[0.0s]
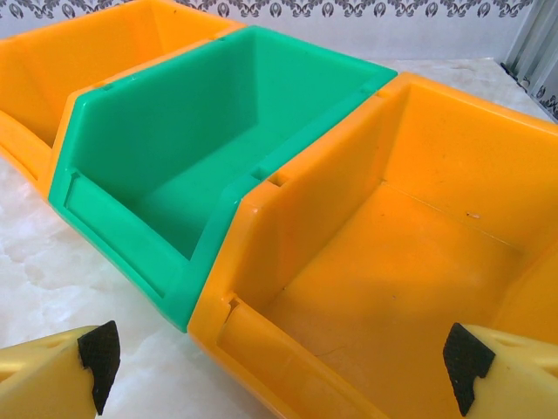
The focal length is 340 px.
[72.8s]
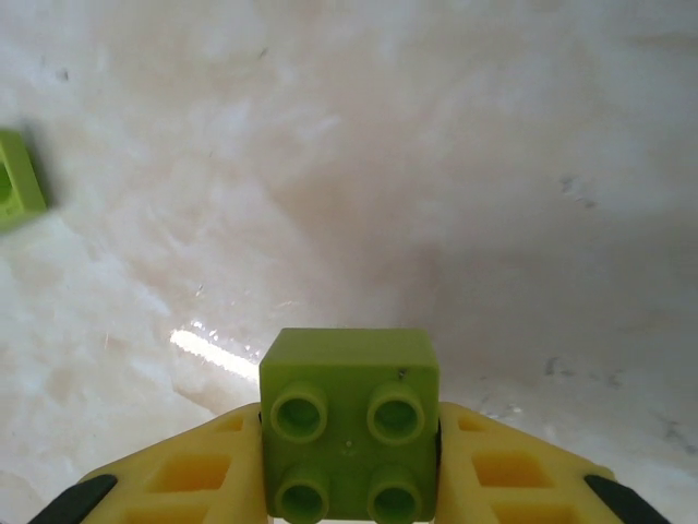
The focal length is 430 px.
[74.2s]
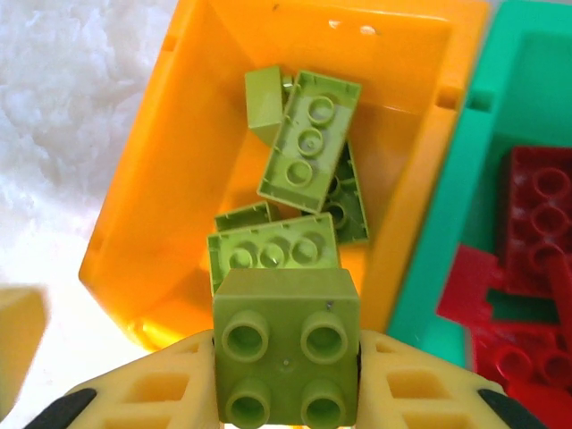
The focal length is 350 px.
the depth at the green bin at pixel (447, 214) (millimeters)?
108 millimetres

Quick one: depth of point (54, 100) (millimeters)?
270 millimetres

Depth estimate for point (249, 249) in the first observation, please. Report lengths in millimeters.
132 millimetres

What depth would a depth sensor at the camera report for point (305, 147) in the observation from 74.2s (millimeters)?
169 millimetres

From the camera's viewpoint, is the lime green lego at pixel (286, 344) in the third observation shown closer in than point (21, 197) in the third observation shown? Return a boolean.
True

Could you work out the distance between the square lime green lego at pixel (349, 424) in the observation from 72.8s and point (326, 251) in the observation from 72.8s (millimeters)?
72 millimetres

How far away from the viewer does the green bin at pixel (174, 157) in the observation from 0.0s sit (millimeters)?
242 millimetres

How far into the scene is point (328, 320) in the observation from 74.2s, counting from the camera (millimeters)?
75 millimetres

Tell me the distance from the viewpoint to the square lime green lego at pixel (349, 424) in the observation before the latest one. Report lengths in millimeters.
77 millimetres

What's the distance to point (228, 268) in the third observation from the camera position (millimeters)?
175 millimetres

